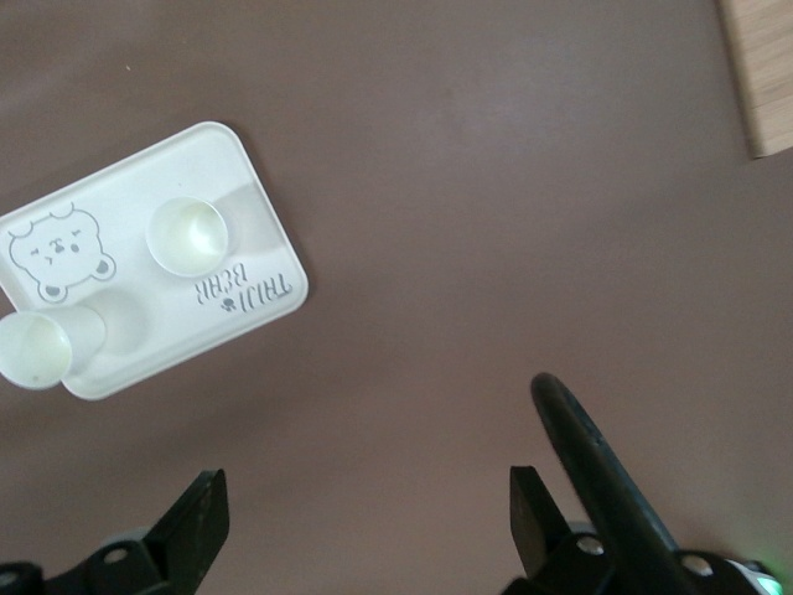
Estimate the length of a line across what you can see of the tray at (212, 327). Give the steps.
Actual size ≈ 22.4 cm
Edge pixels: (102, 170), (189, 358)
Size in the image = √((189 − 102)² + (358 − 170)²) = 207 px
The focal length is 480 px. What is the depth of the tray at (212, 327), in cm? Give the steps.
Depth = focal length × actual size ÷ size in the image = 480 × 22.4 ÷ 207 = 51.9 cm
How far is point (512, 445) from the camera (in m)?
0.594
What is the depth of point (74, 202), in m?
0.516
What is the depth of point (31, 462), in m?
0.572
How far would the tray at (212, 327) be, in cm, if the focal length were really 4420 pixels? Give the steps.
Depth = focal length × actual size ÷ size in the image = 4420 × 22.4 ÷ 207 = 478.3 cm
